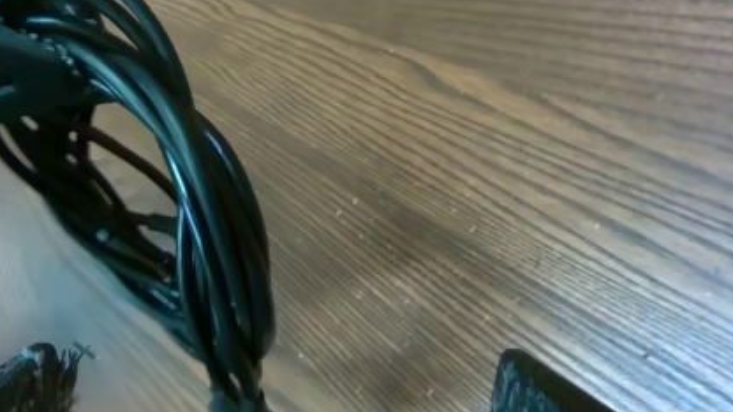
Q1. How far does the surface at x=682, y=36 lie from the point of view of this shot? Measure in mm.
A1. 238 millimetres.

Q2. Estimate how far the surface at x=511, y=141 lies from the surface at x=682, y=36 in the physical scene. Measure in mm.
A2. 76 millimetres.

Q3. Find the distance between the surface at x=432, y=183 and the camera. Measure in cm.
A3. 27.5 centimetres.

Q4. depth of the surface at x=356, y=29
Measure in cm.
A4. 33.7 centimetres.

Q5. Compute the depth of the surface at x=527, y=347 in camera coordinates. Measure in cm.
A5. 22.9 centimetres.

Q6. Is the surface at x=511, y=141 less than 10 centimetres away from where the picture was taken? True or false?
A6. False.

